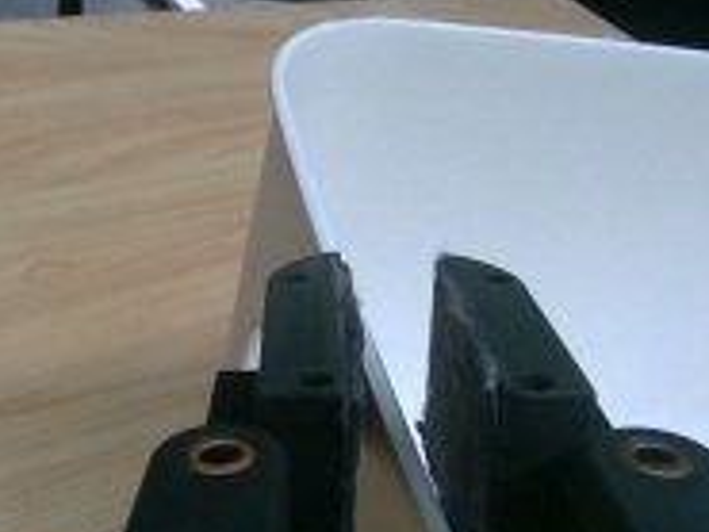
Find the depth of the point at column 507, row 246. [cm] Approx. 23.9 centimetres.
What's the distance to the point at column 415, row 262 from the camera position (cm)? Approx. 23.2 centimetres.
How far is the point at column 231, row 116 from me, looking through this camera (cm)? Approx. 41.8 centimetres.
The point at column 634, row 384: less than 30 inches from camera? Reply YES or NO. YES.
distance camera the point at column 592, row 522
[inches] Approx. 2.7 inches.
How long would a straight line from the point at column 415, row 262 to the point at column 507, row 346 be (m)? Approx. 0.150 metres.
